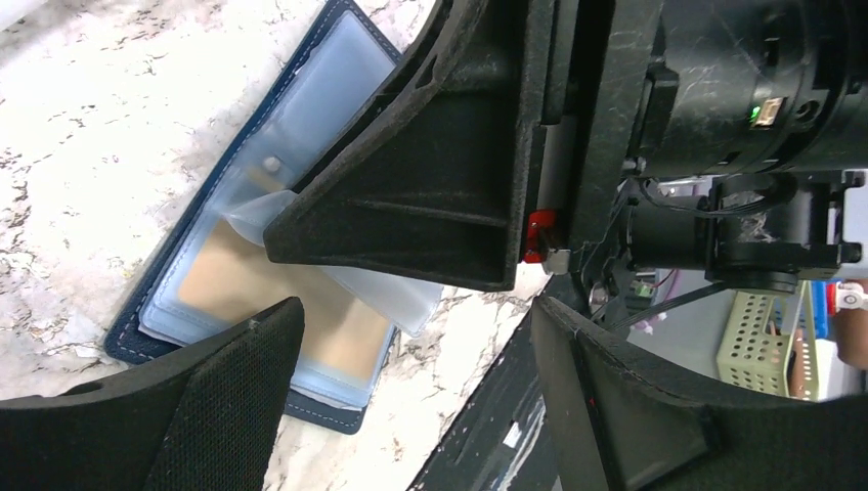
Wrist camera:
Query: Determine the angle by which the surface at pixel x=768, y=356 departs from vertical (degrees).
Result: 1 deg.
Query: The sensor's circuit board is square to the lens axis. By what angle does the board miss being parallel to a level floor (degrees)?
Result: 44 deg.
